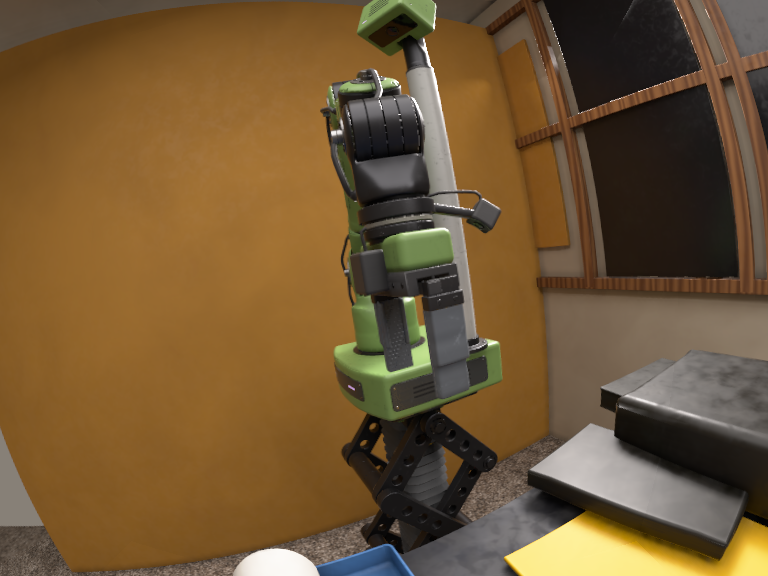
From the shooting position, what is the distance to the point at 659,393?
503 mm

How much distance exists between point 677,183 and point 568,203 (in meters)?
0.594

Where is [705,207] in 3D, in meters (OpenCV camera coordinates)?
(1.144, -0.287, 0.964)

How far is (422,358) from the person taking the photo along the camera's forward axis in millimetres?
631

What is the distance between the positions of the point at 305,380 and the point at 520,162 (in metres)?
1.501

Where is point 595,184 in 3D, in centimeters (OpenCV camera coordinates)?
(92.5, -45.3, 141.4)

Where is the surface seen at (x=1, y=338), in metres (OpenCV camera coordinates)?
(-1.486, 0.196, 0.898)

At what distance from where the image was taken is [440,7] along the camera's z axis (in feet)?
5.689

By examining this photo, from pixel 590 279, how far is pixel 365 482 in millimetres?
1349

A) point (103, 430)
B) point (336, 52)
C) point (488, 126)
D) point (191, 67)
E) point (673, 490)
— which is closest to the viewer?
point (673, 490)

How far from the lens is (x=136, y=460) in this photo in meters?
1.129

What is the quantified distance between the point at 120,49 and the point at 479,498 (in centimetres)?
253.6

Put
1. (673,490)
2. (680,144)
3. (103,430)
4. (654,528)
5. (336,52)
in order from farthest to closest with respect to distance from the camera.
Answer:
(336,52) > (103,430) > (680,144) > (673,490) > (654,528)

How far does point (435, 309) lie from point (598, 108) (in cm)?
153.7

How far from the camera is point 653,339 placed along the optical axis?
1282 mm

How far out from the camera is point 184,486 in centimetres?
120.3

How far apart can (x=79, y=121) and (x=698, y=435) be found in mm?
1952

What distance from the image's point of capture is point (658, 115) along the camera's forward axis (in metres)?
1.045

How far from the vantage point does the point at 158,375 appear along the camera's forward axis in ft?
3.865

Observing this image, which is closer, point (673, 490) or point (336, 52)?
point (673, 490)

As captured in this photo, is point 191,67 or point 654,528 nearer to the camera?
point 654,528

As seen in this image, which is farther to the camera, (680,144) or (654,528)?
(680,144)

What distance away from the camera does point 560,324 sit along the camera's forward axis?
1791mm
